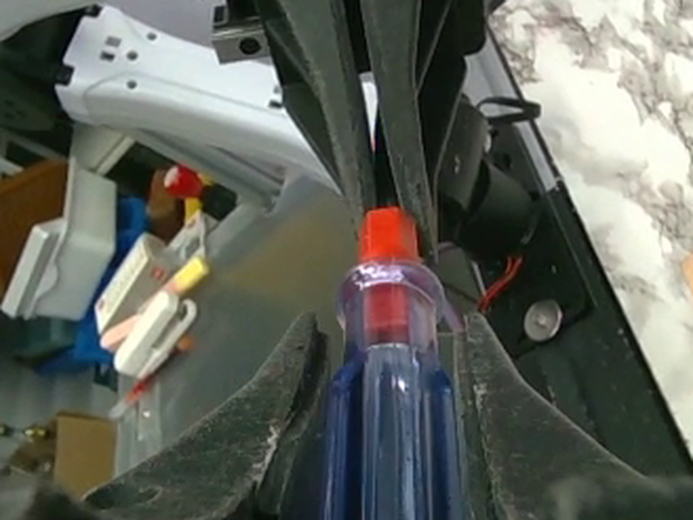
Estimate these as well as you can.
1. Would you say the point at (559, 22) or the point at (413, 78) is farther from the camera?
the point at (559, 22)
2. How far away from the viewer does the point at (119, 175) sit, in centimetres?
Somewhere near 252.2cm.
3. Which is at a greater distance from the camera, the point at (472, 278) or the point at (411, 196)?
I think the point at (472, 278).
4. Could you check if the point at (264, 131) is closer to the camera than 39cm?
no
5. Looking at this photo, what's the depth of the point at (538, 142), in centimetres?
That's 62.8cm.
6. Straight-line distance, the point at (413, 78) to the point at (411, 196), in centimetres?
approx 2.6cm
